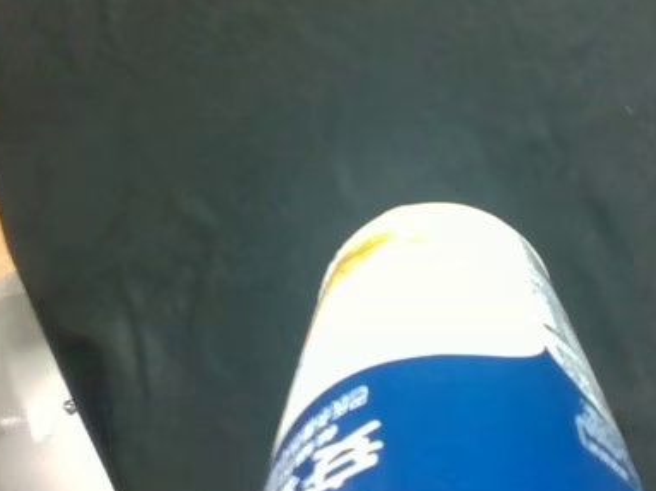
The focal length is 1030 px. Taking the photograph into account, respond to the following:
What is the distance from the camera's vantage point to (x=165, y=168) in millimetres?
448

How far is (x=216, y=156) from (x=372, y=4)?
91mm

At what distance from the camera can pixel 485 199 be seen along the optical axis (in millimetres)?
401

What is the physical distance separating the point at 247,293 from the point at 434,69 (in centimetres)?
11.9

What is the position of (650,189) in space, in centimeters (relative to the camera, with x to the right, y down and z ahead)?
(12.0, -2.1, 38.0)

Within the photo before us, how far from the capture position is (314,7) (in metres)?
0.438

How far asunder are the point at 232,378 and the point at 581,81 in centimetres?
18.3

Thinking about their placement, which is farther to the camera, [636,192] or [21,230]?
[21,230]

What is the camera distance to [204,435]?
16.63 inches

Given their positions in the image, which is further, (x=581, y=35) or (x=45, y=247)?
(x=45, y=247)

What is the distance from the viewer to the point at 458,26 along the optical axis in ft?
1.363

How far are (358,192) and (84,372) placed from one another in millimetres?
138

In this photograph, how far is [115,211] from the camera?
0.453 meters

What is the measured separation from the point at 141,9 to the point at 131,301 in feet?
0.421

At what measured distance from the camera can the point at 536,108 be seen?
0.400 m

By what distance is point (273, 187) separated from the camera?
432 mm

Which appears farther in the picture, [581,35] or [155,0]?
[155,0]

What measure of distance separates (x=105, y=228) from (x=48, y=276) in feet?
0.109

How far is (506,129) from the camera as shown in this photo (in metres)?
0.403

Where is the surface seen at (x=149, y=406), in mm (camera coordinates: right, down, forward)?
(-73, 67, 432)

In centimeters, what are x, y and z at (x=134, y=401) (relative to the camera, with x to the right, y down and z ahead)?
(-8.0, 6.5, 43.5)
